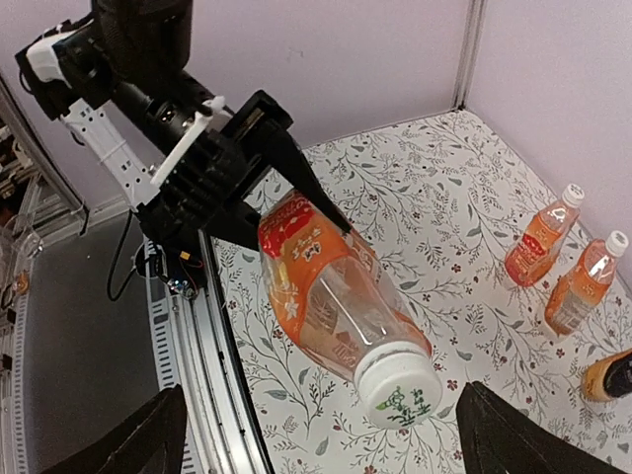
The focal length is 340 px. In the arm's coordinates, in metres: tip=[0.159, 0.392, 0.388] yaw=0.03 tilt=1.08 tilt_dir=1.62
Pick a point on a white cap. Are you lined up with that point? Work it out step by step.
White cap: at (398, 384)
Where the gripper would land if it went straight down: (338, 441)
Error right in the picture ≈ 0.025 m
Error up in the picture ≈ 0.007 m
Picture right, in the arm's axes = (cos(yaw), sin(yaw)) = (cos(0.03), sin(0.03)) = (1.000, 0.030)
Picture up, in the arm's axes = (-sin(yaw), cos(yaw)) = (-0.030, 1.000)
Move = error right · picture right + error up · picture up = 0.025 · (1.000, 0.030) + 0.007 · (-0.030, 1.000) = (0.025, 0.008) m
New position = tip + move = (0.159, 0.392) + (0.025, 0.008) = (0.184, 0.400) m
Distance to move = √(0.025² + 0.008²) = 0.026 m
Lined up (within 0.02 m)? 0.026 ≥ 0.02, so no
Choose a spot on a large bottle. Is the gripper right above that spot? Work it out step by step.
Large bottle: at (580, 290)
Where the gripper would land if it went straight down: (338, 441)
Error right in the picture ≈ 0.342 m
Error up in the picture ≈ 0.134 m
Picture right, in the arm's axes = (cos(yaw), sin(yaw)) = (cos(0.03), sin(0.03)) = (1.000, 0.030)
Picture up, in the arm's axes = (-sin(yaw), cos(yaw)) = (-0.030, 1.000)
Move = error right · picture right + error up · picture up = 0.342 · (1.000, 0.030) + 0.134 · (-0.030, 1.000) = (0.338, 0.144) m
New position = tip + move = (0.159, 0.392) + (0.338, 0.144) = (0.497, 0.536) m
Distance to move = √(0.338² + 0.144²) = 0.367 m
Lined up (within 0.02 m)? 0.367 ≥ 0.02, so no
